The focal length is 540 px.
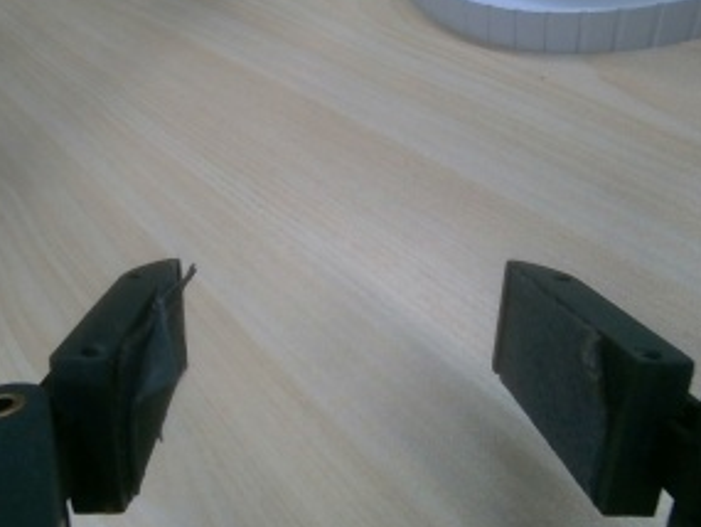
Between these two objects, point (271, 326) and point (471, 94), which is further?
point (471, 94)

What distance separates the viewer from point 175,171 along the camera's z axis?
0.688ft

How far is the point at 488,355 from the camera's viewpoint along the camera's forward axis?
14.3 centimetres

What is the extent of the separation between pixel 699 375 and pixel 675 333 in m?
0.01

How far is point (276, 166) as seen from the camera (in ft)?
0.64

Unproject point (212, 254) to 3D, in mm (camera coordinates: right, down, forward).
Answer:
(-48, -3, 183)

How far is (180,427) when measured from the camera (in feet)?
0.51

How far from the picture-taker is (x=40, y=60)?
287 millimetres

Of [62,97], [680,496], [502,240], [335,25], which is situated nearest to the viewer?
[680,496]

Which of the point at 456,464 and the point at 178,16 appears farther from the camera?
the point at 178,16

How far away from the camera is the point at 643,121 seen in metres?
0.17

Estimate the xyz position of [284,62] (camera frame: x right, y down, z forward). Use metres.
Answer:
(-0.029, -0.086, 0.226)

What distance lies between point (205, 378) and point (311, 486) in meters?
0.05

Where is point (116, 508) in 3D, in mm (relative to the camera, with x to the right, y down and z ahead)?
(-32, 33, 69)

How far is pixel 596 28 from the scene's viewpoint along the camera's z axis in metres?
0.18

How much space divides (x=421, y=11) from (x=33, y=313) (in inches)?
7.64

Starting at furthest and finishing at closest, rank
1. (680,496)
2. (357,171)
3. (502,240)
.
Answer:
(357,171), (502,240), (680,496)

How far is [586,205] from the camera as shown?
0.16 meters

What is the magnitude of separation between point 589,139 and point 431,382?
8.9cm

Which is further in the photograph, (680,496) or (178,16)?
(178,16)

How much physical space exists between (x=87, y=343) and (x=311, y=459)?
87mm

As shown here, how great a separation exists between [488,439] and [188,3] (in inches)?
10.08

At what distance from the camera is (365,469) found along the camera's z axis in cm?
13.6
